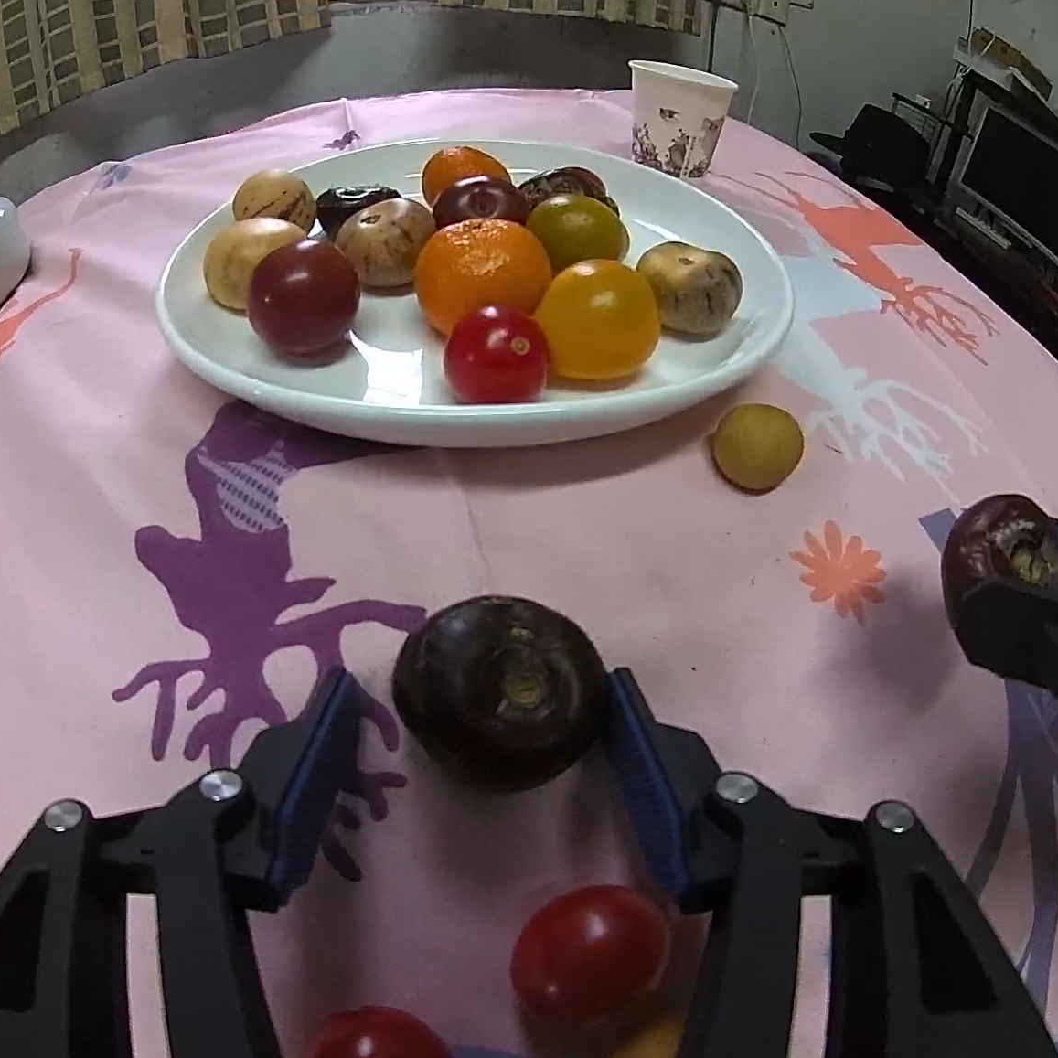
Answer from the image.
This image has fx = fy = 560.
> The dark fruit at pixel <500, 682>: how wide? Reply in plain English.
It measures about 3.9 cm.
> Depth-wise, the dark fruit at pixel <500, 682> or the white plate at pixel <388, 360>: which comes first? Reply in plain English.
Going with the dark fruit.
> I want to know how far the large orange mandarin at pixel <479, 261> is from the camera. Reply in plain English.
That's 16.2 cm.
